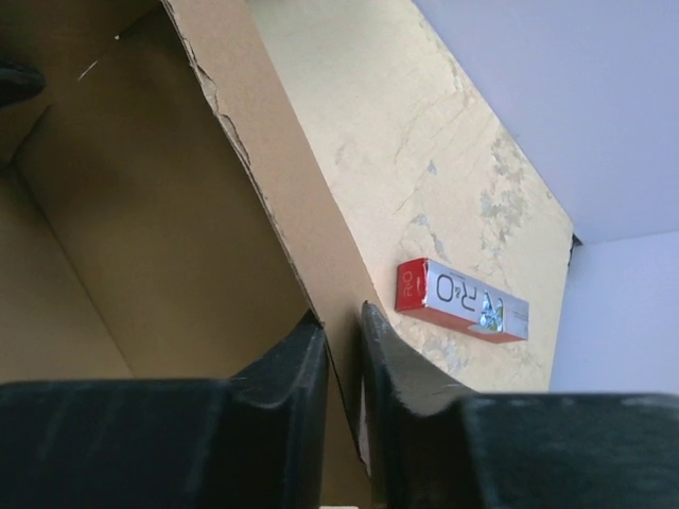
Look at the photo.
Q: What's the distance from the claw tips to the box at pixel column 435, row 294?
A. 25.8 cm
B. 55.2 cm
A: A. 25.8 cm
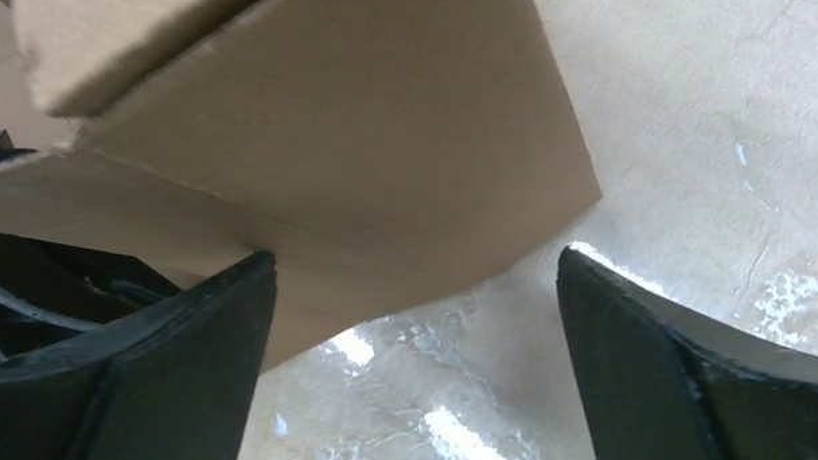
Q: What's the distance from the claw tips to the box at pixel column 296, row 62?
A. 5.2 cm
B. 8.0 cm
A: B. 8.0 cm
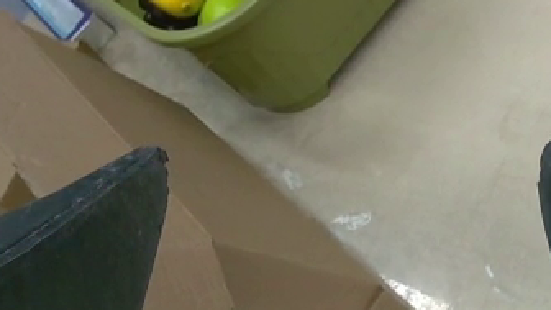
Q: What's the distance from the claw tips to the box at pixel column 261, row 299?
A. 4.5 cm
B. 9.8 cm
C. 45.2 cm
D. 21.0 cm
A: D. 21.0 cm
